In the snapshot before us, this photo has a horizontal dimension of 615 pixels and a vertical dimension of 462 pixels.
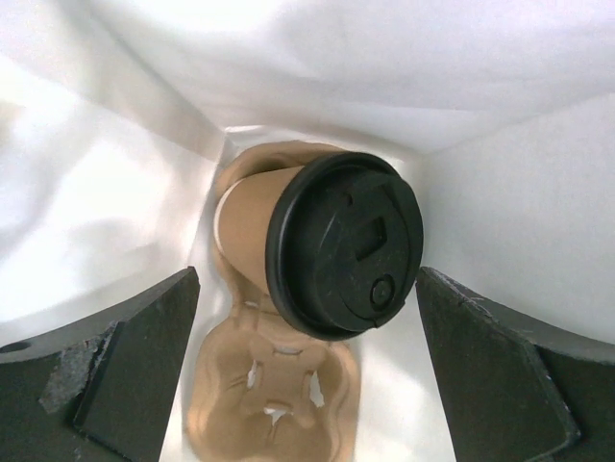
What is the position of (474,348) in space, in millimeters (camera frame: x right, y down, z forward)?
(43, 32, 96)

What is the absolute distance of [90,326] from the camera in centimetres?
8.8

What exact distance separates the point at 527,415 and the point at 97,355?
0.297 ft

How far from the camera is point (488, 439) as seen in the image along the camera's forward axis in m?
0.089

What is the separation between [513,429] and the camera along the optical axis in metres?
0.077

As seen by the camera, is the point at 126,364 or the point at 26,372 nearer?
the point at 26,372

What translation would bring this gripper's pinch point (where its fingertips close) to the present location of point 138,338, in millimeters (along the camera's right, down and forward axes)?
(-44, 12, -51)

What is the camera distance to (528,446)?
0.244 ft

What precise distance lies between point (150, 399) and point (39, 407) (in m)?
0.046

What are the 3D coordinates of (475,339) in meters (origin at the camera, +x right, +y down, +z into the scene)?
(0.044, 0.029, 0.096)

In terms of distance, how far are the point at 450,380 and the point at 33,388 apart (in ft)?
0.344

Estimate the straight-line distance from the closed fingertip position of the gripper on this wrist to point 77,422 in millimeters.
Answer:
91

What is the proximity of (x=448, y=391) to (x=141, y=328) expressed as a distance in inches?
3.67

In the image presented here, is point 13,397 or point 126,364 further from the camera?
point 126,364

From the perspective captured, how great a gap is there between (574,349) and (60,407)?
3.81 inches

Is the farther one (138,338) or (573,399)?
(138,338)

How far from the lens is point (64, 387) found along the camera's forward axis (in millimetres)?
69

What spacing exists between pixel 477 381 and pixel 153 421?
0.300 ft

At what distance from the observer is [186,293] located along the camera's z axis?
136 millimetres

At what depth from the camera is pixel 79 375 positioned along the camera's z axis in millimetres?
74

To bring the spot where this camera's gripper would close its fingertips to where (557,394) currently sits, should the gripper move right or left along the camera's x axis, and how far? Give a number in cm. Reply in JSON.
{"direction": "right", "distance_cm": 4.6}

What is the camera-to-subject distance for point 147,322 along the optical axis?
0.340ft

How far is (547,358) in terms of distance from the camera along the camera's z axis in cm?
6.7

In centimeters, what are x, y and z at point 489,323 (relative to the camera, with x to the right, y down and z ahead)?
(4.4, 2.3, 8.8)
